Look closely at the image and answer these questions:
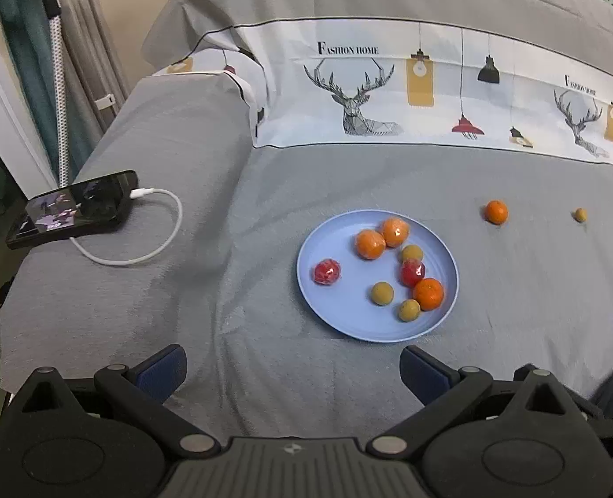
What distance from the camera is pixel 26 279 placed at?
22.3 cm

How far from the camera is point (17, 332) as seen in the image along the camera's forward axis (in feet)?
0.619

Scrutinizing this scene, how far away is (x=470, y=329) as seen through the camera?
34.5 cm

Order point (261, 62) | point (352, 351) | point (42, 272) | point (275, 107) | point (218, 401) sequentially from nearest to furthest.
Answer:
point (42, 272), point (218, 401), point (352, 351), point (261, 62), point (275, 107)

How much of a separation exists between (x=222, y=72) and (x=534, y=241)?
1.884ft

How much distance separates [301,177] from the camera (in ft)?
1.787

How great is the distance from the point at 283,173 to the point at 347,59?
30.4cm

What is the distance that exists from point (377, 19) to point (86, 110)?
0.738m

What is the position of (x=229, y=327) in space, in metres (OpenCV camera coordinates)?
(-0.088, 0.089, 0.361)

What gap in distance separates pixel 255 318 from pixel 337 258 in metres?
0.130

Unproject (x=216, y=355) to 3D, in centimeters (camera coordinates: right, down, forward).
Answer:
(-9.6, 11.4, 32.9)

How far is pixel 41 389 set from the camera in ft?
0.218

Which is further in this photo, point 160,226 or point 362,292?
point 362,292

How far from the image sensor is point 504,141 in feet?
1.978

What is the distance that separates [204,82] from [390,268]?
39.8cm

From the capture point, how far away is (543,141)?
1.961 ft

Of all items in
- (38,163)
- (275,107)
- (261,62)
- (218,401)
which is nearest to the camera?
(218,401)

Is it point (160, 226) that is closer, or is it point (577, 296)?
point (160, 226)

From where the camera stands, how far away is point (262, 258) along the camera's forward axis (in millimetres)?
426

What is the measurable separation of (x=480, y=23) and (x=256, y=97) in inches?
20.49

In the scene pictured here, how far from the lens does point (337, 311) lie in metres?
0.371

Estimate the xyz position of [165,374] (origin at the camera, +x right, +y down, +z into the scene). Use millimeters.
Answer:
(-54, 48, 112)
